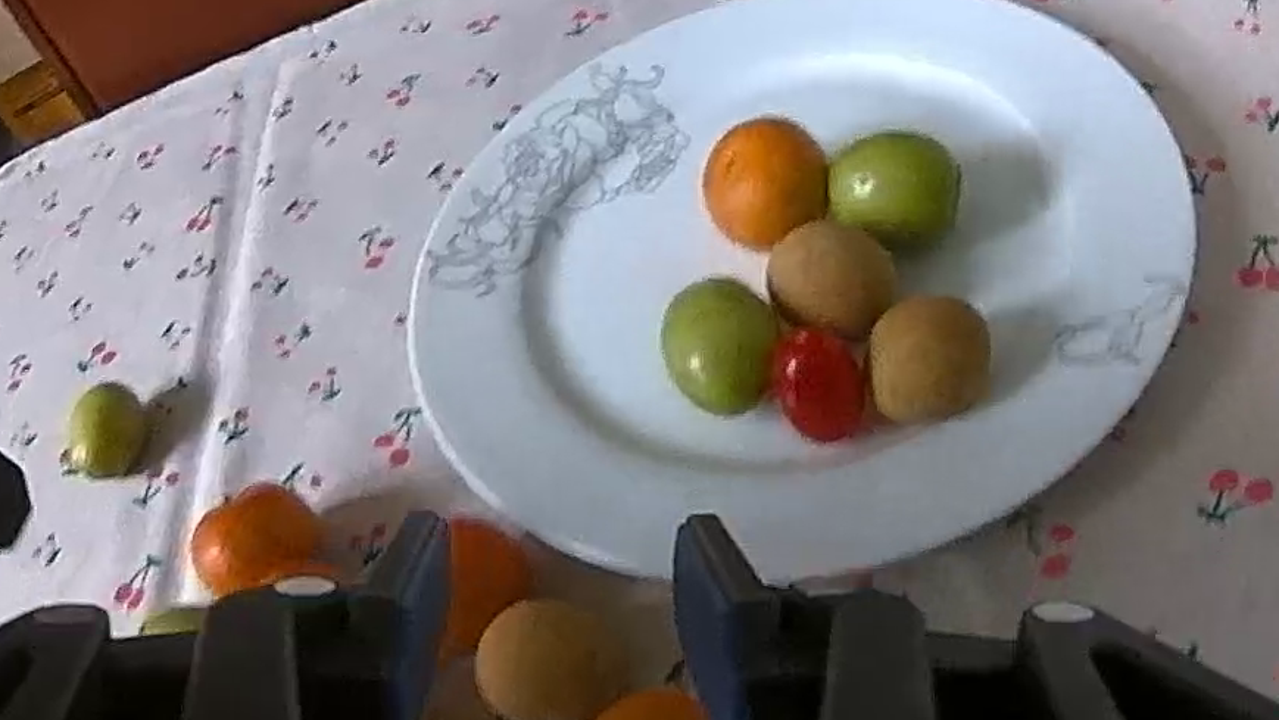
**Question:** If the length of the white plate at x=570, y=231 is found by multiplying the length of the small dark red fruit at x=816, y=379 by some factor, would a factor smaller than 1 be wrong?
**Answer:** Yes

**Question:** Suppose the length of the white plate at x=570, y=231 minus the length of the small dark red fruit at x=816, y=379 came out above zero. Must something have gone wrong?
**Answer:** No

